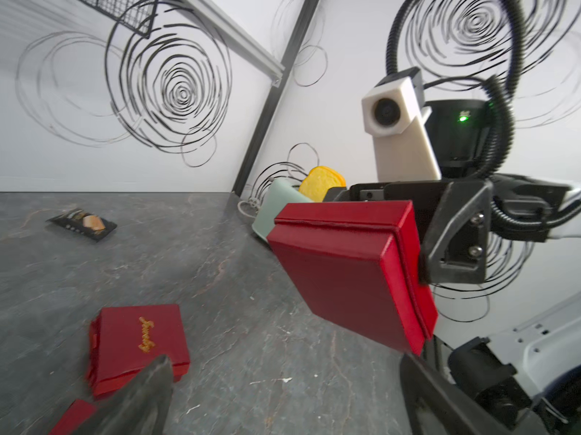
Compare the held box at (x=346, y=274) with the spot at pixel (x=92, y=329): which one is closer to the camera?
held box at (x=346, y=274)
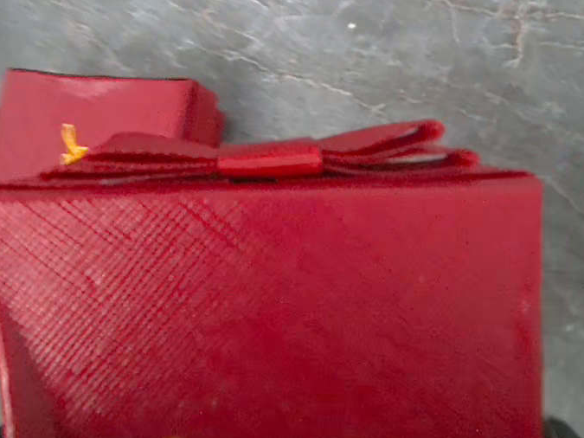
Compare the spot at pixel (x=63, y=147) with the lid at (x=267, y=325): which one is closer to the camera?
lid at (x=267, y=325)
